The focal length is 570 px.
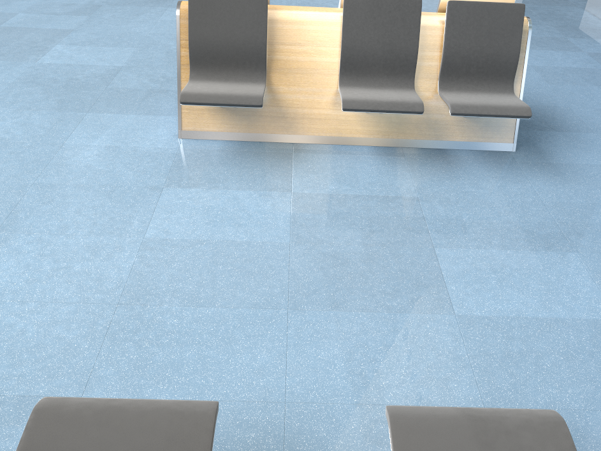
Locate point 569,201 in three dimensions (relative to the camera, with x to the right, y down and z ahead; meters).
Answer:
(1.59, -0.14, 3.33)

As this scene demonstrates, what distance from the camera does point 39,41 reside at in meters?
5.32

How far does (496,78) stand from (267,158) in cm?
158

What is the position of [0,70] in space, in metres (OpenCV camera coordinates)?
(-2.46, -1.27, 4.66)

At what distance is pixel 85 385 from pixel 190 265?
770 mm

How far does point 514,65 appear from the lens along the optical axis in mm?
3629

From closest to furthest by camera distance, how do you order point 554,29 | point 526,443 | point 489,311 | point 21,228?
point 526,443
point 489,311
point 21,228
point 554,29

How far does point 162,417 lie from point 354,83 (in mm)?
2673

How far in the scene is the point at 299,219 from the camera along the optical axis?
120 inches

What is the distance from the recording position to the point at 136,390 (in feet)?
6.85

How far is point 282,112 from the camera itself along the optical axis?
375 cm

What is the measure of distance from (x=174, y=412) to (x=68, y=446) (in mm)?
271

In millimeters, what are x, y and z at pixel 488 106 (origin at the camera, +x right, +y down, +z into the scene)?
(1135, -719, 3404)

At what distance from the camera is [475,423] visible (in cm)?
154

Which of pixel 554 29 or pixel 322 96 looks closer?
pixel 322 96

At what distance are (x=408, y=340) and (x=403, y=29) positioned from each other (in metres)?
2.11

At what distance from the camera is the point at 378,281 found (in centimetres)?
265

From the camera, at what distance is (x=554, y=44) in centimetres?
593

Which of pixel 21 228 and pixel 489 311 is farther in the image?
pixel 21 228

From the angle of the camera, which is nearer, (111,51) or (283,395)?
(283,395)

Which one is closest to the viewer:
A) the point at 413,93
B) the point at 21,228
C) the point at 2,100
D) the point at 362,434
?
the point at 362,434

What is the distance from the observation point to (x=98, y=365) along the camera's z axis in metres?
2.18

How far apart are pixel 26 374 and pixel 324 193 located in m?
1.80
